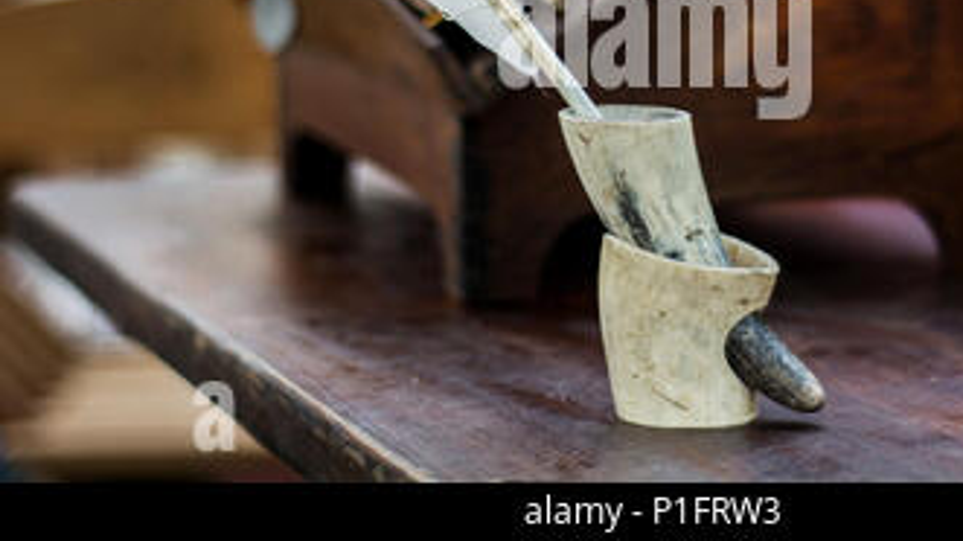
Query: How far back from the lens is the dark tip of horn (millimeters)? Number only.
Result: 1120
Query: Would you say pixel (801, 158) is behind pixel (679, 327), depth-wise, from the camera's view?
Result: Yep
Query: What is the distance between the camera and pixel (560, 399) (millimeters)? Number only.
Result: 1183
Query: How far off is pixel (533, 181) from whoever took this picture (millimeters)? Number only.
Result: 1355
